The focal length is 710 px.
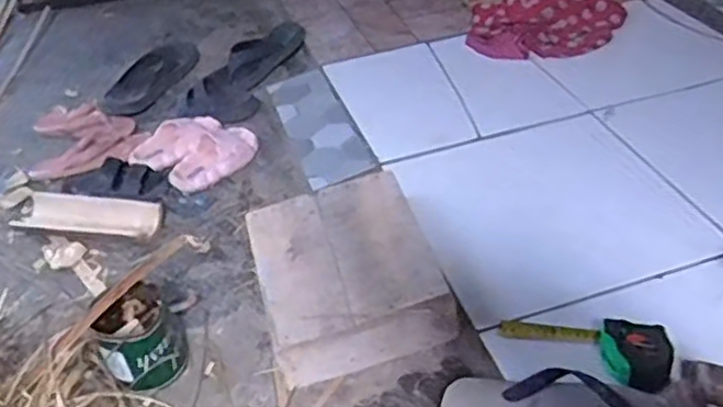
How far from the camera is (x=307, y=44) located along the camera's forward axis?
1.535 metres

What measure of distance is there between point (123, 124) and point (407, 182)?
0.640 metres

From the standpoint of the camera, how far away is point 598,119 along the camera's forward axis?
1228mm

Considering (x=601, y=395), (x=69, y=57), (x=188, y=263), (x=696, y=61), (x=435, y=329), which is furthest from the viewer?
(x=69, y=57)

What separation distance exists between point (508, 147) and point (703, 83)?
16.52 inches

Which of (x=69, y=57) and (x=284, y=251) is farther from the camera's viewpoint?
(x=69, y=57)

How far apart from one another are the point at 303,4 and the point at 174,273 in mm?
858

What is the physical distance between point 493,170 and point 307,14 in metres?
0.778

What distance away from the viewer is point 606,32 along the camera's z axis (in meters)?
1.440

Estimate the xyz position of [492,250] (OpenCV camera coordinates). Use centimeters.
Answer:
(18.7, 6.8, 101.3)

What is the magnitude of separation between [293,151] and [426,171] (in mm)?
274

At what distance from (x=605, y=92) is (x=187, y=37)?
0.963 meters

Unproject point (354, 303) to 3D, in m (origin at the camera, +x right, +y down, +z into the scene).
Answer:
(-0.007, 0.125, 0.889)

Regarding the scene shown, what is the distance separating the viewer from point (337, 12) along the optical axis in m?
1.702

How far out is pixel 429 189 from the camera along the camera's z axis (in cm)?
108.4

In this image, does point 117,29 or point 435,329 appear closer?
point 435,329

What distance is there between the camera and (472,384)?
814mm

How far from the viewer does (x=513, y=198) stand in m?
1.093

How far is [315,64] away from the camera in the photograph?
1.514 meters

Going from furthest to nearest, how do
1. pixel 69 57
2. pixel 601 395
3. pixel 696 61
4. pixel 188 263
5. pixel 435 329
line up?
1. pixel 69 57
2. pixel 696 61
3. pixel 188 263
4. pixel 435 329
5. pixel 601 395

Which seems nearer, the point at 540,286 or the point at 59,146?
the point at 540,286

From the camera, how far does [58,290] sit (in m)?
1.097

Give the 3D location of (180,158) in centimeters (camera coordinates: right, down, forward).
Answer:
(-31.9, -7.8, 128.2)
